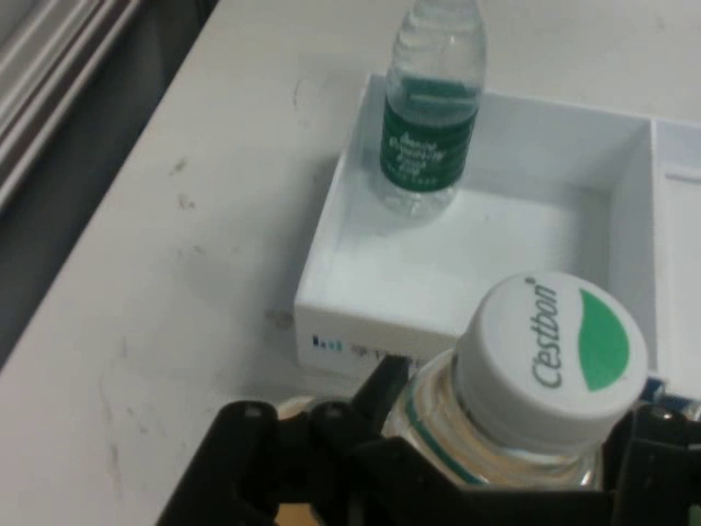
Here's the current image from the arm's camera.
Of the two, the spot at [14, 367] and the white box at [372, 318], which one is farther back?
The spot at [14, 367].
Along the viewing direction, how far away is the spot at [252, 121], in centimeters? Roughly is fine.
About 53 centimeters.
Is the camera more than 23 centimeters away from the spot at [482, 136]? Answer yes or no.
Yes.
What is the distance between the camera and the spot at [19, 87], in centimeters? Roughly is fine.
About 60 centimeters.
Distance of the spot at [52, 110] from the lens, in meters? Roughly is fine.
About 0.63 meters.
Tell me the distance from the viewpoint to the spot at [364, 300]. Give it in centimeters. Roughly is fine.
About 44 centimeters.
